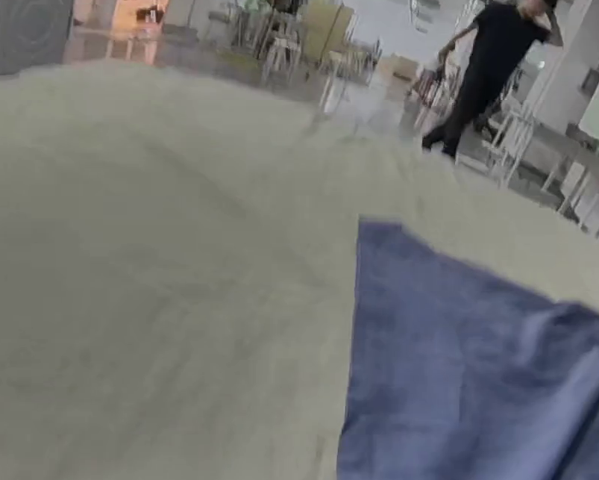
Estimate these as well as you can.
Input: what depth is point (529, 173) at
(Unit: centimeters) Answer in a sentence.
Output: In camera coordinates, point (529, 173) has a depth of 513.0 cm.
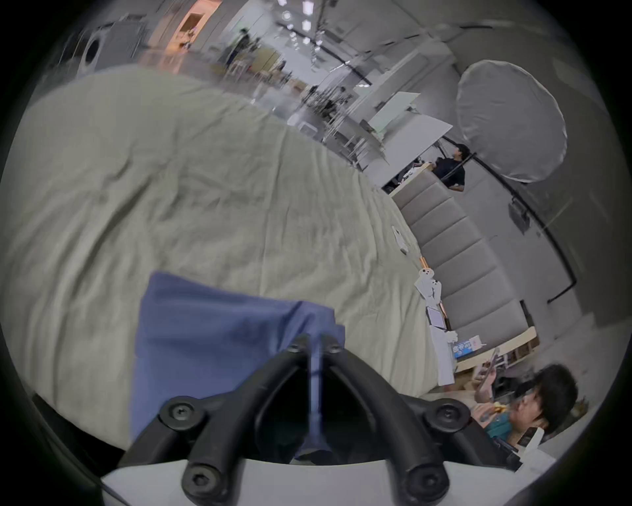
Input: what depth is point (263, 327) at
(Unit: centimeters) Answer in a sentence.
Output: In camera coordinates, point (263, 327) has a depth of 17.4 cm.
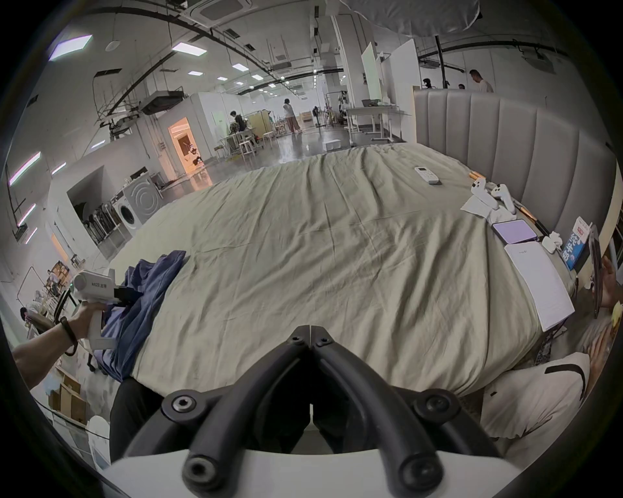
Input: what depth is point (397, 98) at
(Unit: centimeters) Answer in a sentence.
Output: In camera coordinates, point (397, 98) has a depth of 230.8 cm.
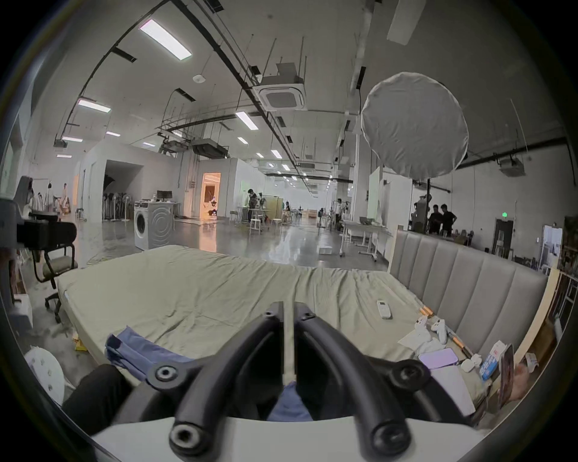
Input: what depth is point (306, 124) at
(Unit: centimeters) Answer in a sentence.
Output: In camera coordinates, point (306, 124) has a depth of 714.4 cm.
